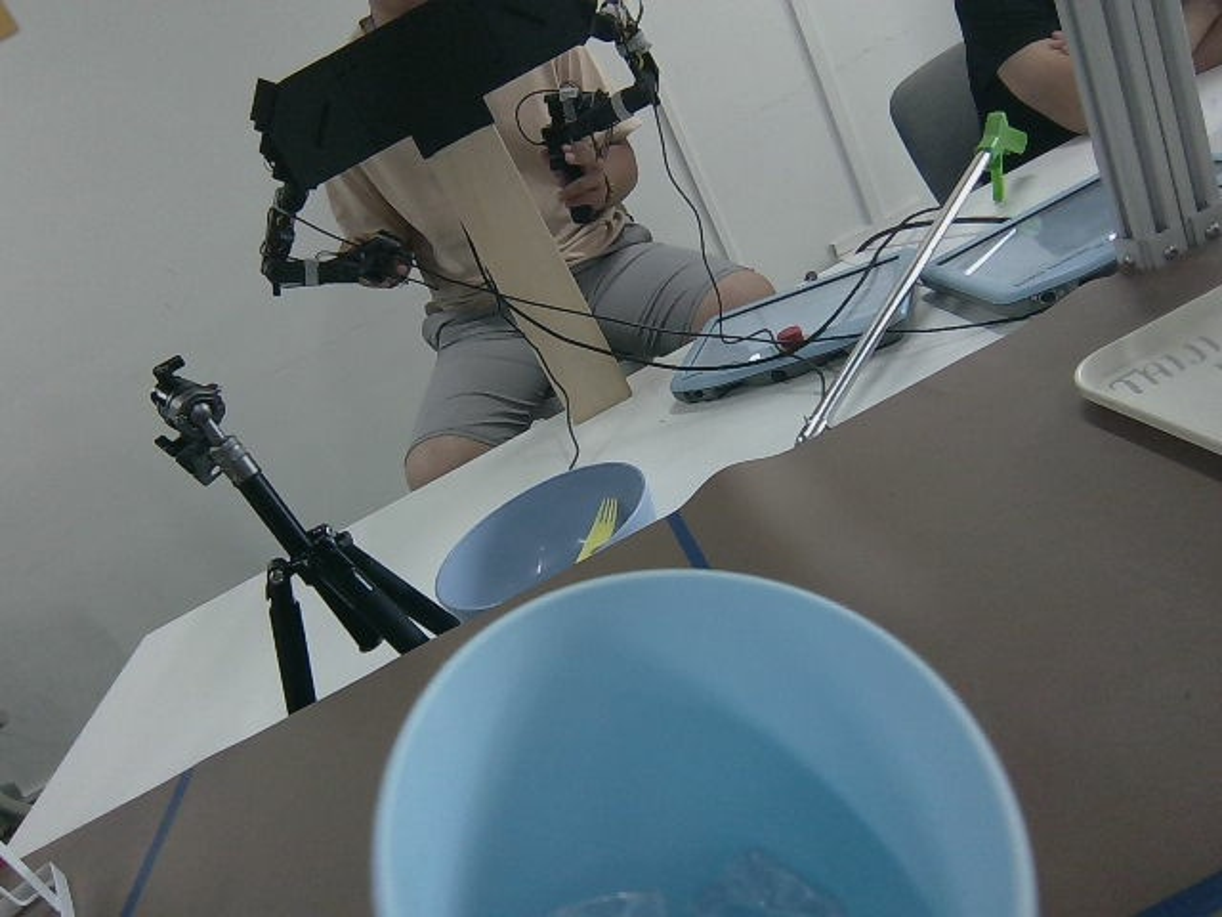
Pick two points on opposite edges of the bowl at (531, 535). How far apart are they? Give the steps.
Real span ~ 19.6 cm
Edges: (435, 591), (642, 476)
Span in pixels = sqrt((642 - 435)**2 + (591 - 476)**2) = 237 px
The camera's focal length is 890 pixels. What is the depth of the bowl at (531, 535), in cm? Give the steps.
Depth = focal length * real span / span in pixels = 890 * 19.6 / 237 = 73.6 cm
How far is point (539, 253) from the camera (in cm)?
114.5
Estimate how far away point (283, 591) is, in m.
0.68
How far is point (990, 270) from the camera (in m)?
0.95
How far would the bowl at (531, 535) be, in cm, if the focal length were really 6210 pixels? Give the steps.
Depth = focal length * real span / span in pixels = 6210 * 19.6 / 237 = 513.6 cm
